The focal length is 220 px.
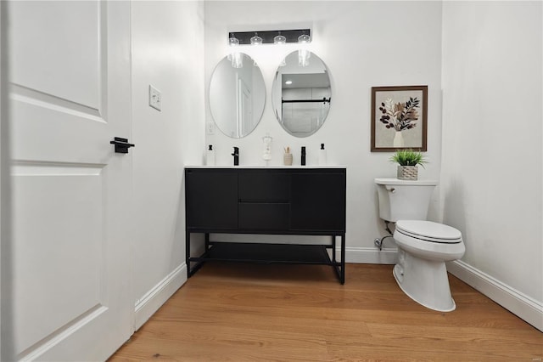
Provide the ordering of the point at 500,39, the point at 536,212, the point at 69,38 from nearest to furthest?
the point at 69,38 < the point at 536,212 < the point at 500,39

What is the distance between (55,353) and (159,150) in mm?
897

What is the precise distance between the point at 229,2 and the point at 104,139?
177 cm

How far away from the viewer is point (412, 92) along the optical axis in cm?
183

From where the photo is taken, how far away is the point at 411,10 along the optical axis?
1802 mm

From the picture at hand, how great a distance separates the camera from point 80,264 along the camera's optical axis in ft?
2.51

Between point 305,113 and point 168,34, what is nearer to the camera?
point 168,34

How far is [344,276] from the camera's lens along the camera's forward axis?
1605 mm

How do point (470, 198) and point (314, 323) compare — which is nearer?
point (314, 323)

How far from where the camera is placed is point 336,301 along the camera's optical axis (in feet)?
4.37

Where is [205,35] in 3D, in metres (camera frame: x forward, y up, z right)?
(1.95, 1.27, -0.57)

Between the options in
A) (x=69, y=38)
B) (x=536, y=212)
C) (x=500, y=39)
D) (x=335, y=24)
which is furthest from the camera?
(x=335, y=24)

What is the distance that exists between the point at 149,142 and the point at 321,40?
160cm

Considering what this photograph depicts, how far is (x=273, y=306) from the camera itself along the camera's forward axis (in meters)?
1.27

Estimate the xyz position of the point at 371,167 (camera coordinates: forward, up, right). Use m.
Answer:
(1.87, 0.11, 0.83)

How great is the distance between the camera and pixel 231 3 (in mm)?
1928

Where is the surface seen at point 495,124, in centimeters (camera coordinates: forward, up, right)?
(133, 34, 133)

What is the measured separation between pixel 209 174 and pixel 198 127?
0.50m

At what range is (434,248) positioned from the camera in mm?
1205

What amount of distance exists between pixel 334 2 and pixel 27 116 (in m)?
2.14

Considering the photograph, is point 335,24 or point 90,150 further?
point 335,24

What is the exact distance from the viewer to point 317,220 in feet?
4.94

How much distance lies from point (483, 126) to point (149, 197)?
205cm
